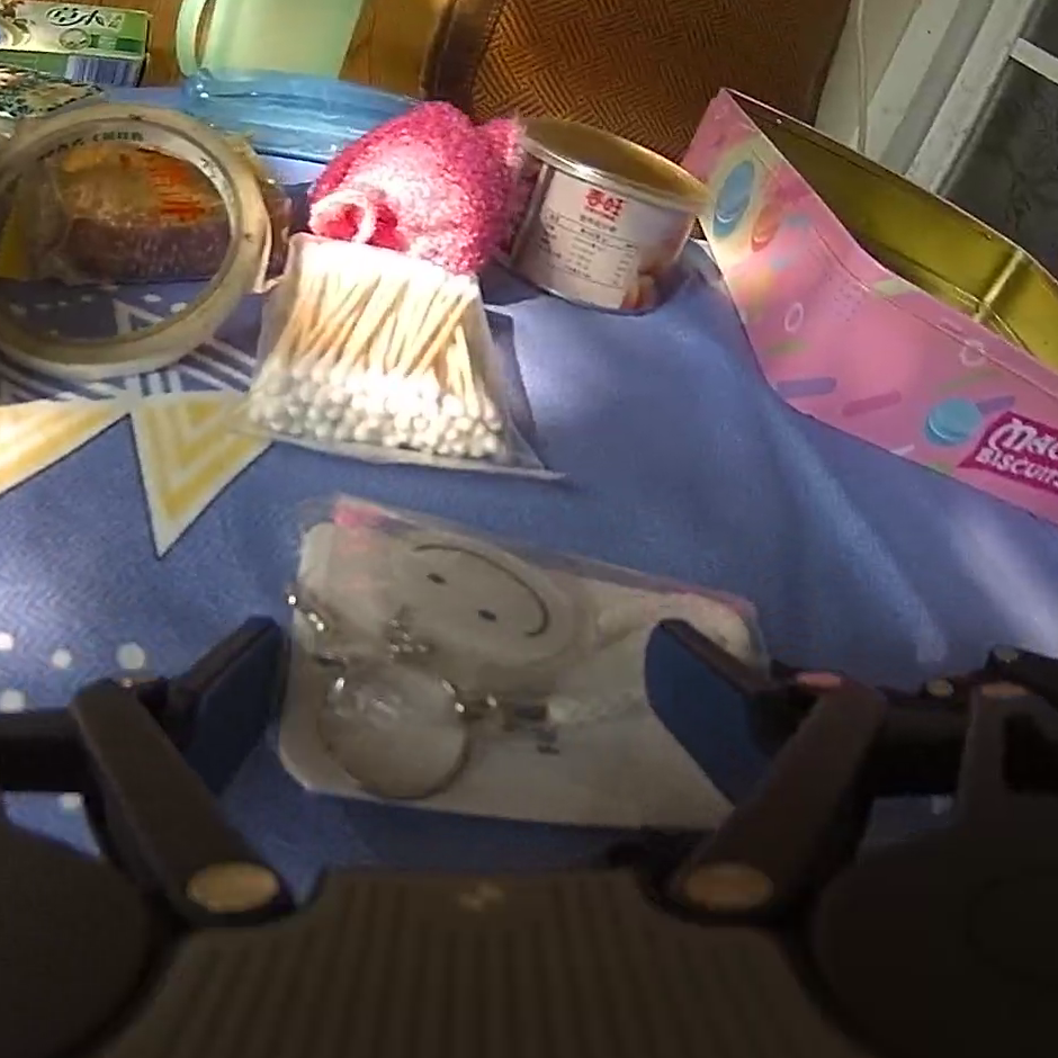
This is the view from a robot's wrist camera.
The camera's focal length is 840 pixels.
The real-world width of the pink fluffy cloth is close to 6.3 cm.
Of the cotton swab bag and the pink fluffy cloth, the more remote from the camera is the pink fluffy cloth.
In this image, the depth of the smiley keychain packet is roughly 16.0 cm.
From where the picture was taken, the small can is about 31.5 cm away.
